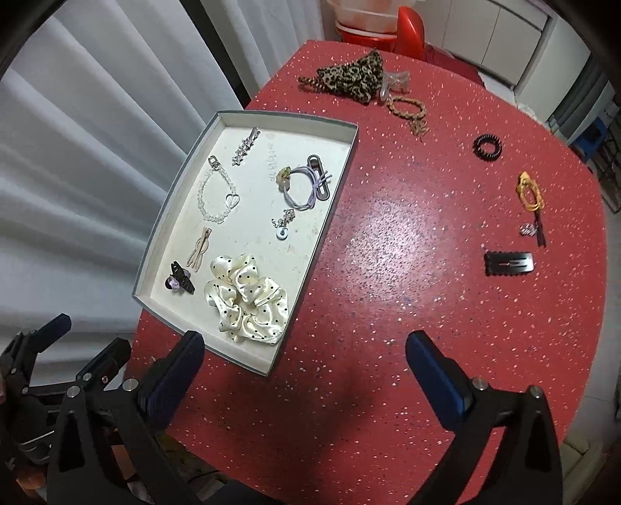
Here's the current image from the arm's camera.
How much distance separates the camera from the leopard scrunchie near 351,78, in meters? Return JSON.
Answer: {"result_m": 0.261}
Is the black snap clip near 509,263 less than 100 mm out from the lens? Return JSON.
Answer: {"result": false}
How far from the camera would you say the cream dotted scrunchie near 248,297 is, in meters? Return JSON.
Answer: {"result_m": 0.221}
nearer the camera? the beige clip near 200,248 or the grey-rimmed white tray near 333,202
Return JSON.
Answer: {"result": "grey-rimmed white tray"}
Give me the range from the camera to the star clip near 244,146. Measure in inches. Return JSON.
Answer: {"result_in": 11.6}
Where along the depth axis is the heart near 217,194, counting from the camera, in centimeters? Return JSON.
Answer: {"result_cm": 28.9}
